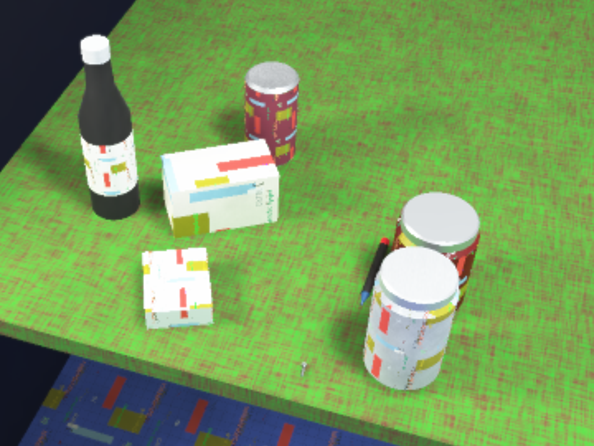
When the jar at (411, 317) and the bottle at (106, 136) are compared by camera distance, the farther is the bottle.
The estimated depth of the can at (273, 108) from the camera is 1087 mm.
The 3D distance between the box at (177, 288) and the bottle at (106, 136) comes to 189 mm.
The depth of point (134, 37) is 1368 mm.
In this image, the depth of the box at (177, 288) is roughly 959 mm.
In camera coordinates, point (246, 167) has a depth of 1038 mm.
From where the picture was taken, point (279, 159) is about 1145 mm away.
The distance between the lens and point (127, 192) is 1053 mm.
